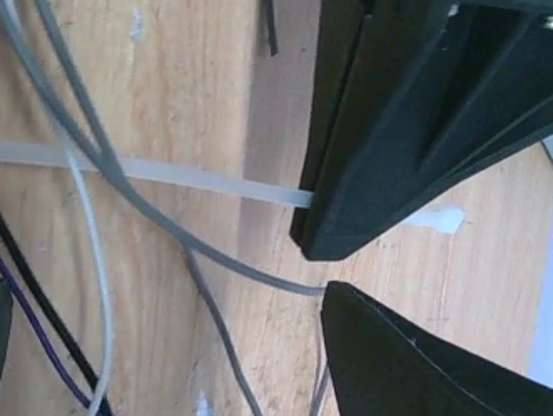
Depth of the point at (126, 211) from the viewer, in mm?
~180 millimetres

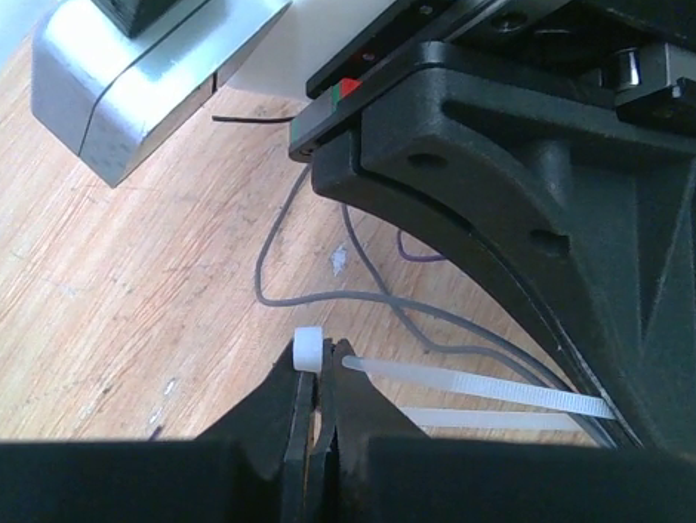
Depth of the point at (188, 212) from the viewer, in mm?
~341 millimetres

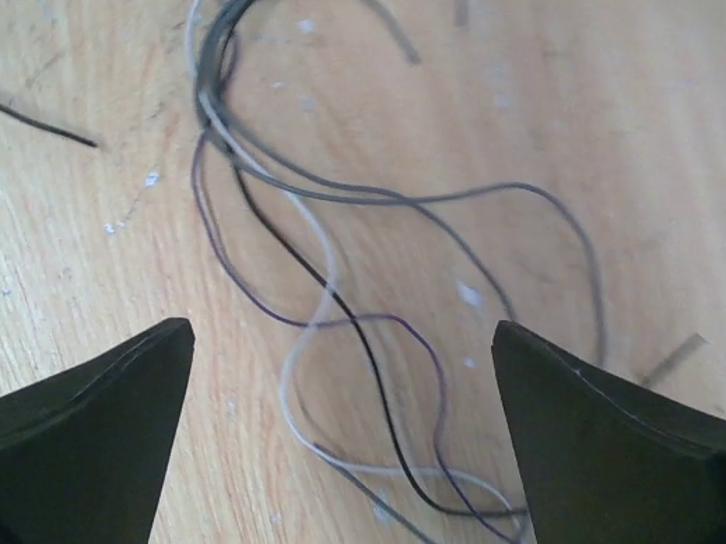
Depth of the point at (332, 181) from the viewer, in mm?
~274 millimetres

